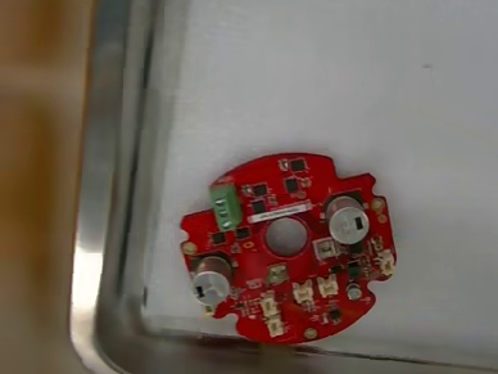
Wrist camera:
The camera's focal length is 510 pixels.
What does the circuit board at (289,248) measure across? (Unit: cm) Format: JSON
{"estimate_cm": 9.1}
